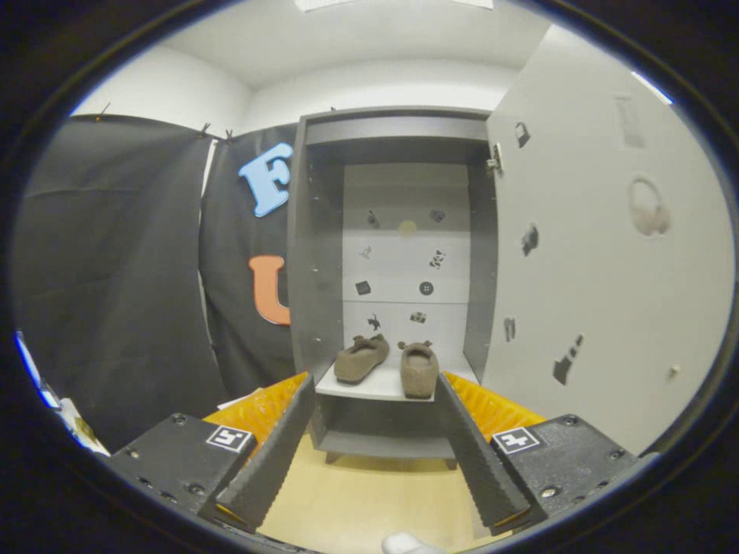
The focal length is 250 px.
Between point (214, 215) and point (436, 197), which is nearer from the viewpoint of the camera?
point (436, 197)

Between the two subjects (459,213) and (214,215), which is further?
(214,215)

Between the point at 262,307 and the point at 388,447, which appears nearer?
the point at 388,447

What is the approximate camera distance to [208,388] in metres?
0.861

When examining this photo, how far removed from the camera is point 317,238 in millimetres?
512

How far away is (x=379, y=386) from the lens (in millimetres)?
473

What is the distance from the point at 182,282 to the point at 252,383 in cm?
58.4

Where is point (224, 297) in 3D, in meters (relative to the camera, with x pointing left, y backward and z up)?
(0.607, -0.930, -0.092)

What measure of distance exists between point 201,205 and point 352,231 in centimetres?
80.8

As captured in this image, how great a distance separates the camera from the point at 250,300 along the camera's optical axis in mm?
934

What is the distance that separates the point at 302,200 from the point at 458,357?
603mm

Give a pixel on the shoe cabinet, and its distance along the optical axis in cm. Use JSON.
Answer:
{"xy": [316, 254], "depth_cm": 51.3}

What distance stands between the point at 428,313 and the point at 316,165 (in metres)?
0.517

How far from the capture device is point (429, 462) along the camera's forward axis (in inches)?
19.30

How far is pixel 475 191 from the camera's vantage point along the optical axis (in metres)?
0.575

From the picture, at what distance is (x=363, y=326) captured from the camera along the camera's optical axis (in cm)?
71.1

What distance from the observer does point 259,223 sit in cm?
94.3

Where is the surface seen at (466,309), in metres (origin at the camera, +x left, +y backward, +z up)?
(-0.270, -0.665, -0.103)
